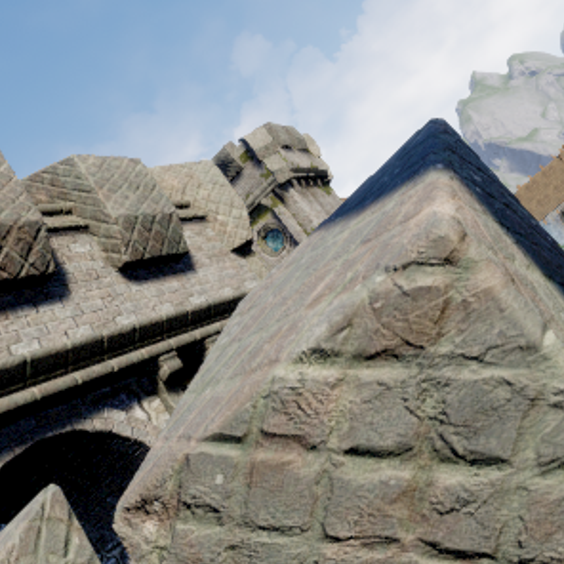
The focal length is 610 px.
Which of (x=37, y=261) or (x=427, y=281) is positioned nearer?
(x=427, y=281)

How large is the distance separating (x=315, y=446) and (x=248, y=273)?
31.4ft

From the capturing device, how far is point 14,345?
703 centimetres

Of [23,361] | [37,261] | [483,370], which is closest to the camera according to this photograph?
[483,370]

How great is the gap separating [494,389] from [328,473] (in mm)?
472

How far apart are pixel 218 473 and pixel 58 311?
644 cm

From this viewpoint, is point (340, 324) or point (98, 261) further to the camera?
point (98, 261)

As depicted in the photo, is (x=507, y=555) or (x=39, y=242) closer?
(x=507, y=555)

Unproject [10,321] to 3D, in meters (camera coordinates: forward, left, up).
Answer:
(7.18, 2.91, -0.34)

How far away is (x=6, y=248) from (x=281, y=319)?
6016 millimetres

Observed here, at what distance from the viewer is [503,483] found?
137 cm

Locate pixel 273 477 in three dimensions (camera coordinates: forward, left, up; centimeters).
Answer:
(166, 1, -47)

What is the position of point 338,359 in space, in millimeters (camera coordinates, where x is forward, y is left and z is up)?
(1523, -143, -173)

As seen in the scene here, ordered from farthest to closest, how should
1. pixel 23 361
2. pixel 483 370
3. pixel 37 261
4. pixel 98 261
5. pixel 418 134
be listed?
pixel 98 261
pixel 37 261
pixel 23 361
pixel 418 134
pixel 483 370

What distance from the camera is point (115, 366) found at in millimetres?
7887

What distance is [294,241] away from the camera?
120 ft

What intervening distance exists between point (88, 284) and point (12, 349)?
1515mm

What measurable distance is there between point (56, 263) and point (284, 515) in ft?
23.4

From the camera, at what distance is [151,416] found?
8.37 m

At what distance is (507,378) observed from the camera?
4.35 ft

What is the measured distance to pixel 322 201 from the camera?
1522 inches

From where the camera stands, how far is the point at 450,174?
68.2 inches

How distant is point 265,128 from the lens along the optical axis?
125 ft
